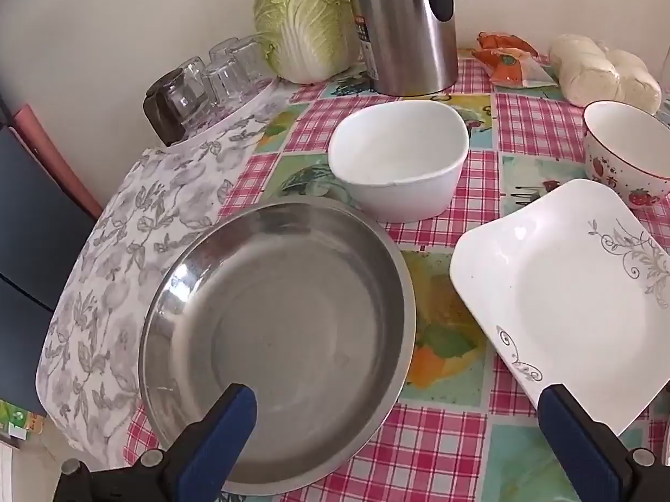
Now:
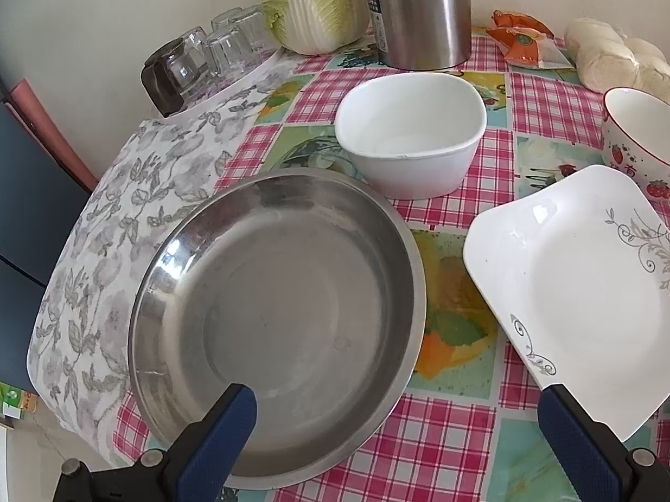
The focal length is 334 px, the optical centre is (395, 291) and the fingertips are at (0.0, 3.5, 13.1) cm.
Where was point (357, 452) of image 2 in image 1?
[356, 459]
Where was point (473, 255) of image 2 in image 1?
[459, 273]
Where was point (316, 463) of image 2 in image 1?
[316, 468]
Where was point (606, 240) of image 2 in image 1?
[589, 250]
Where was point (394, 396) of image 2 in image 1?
[388, 404]
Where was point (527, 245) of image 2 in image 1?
[509, 261]
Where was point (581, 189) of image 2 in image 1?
[562, 204]
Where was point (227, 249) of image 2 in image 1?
[231, 273]
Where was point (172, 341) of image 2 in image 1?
[180, 359]
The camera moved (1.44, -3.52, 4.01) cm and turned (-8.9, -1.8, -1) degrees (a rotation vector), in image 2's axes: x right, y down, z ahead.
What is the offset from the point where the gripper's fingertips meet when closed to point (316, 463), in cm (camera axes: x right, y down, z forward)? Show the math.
Same point in image 1: (316, 468)
Lens distortion: too large to triangulate
Depth by eye ≈ 15.5 cm
Right of the camera ≈ -4.2 cm
Down from the camera ≈ 9.0 cm
From the fingertips = (right, down, depth) − fingertips = (-4.2, 9.0, 15.5) − (0.0, 3.5, 13.1) = (-4.2, 5.5, 2.4) cm
If I closed now, would that point be between the fingertips? no
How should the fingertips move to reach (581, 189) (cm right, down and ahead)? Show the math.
Same point in image 1: (562, 204)
Lens distortion: too large to triangulate
Depth by eye ≈ 21.6 cm
Right of the camera ≈ 14.1 cm
Down from the camera ≈ -7.8 cm
From the fingertips = (right, down, depth) − fingertips = (14.1, -7.8, 21.6) − (0.0, 3.5, 13.1) = (14.1, -11.3, 8.5) cm
If I closed now, would that point be between the fingertips? no
